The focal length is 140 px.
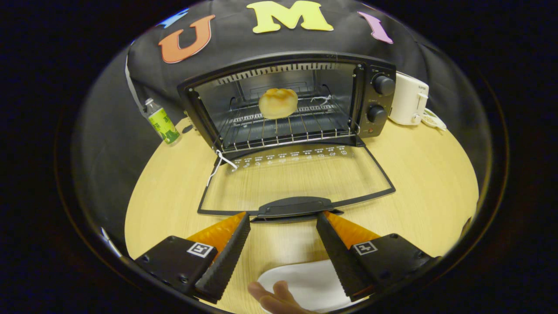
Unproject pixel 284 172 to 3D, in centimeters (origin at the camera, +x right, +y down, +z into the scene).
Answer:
(0.2, 2.5, 23.0)

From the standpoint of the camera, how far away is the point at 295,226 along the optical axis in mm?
162

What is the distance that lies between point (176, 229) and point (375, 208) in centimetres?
32.8

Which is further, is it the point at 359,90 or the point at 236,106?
the point at 236,106

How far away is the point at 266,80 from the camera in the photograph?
337 millimetres

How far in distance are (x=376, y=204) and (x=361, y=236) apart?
0.372ft

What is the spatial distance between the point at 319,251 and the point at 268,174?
0.520ft

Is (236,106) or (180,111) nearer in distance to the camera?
(236,106)

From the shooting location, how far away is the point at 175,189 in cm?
22.9

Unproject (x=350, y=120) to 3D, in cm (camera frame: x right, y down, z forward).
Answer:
(11.9, -8.0, 21.9)

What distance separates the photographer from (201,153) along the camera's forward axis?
0.303 metres

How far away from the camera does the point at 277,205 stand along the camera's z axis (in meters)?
0.144

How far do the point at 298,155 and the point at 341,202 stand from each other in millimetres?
137

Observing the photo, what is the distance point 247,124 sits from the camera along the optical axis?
0.295 meters

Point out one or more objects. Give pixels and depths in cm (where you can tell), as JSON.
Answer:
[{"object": "bench", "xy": [427, 174]}, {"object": "toaster oven", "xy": [376, 100], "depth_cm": 17.0}, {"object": "door", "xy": [296, 183], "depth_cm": 21.1}]

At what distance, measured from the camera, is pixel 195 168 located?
26.9 cm

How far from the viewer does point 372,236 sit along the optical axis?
75 mm

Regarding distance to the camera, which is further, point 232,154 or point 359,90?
point 232,154
